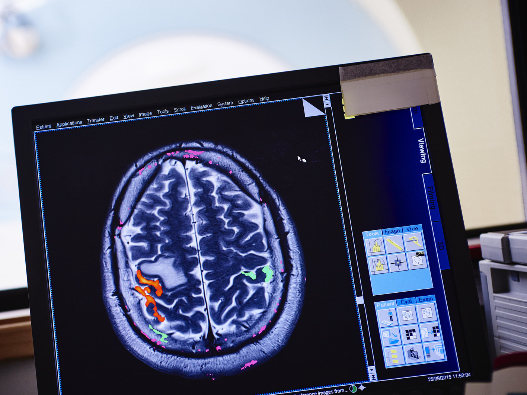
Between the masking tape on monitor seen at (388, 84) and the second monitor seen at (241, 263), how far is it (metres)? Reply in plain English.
The distance separating the second monitor seen at (241, 263) and the masking tape on monitor seen at (388, 84) is roughly 0.226 meters.
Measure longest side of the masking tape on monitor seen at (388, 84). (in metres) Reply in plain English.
Tip to tip, the masking tape on monitor seen at (388, 84) measures about 0.092 meters.
